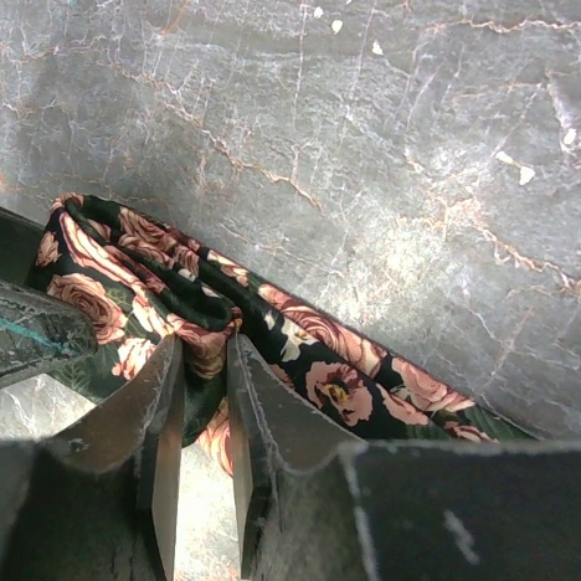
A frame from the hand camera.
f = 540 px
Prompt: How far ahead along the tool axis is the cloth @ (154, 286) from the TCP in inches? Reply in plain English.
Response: Around 0.5 inches forward.

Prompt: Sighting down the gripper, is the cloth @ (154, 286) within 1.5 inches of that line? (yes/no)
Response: yes

